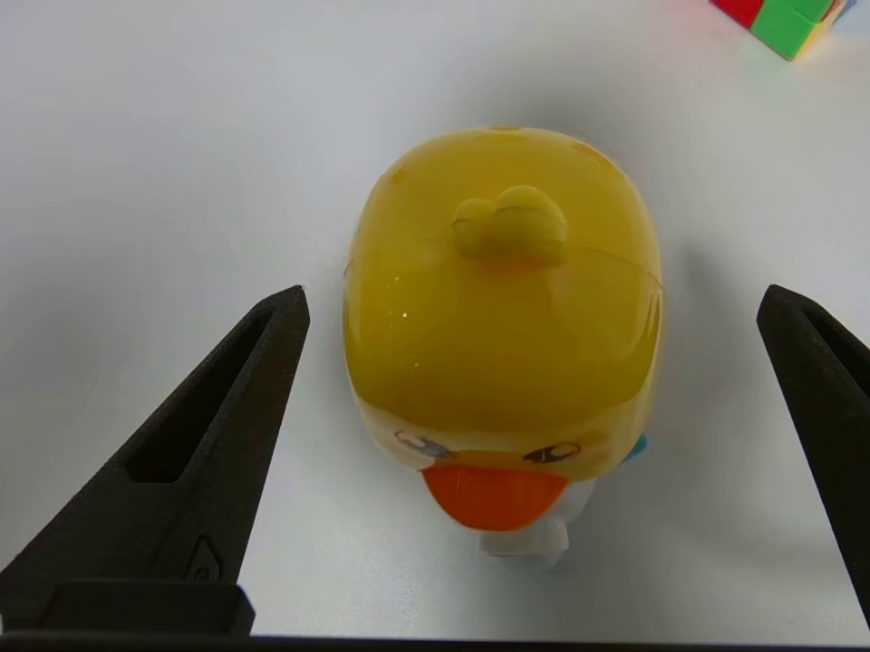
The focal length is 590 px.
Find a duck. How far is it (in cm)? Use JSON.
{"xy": [503, 316], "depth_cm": 7.0}
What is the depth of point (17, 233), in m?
0.211
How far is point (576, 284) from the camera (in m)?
0.070
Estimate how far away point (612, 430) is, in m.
0.080
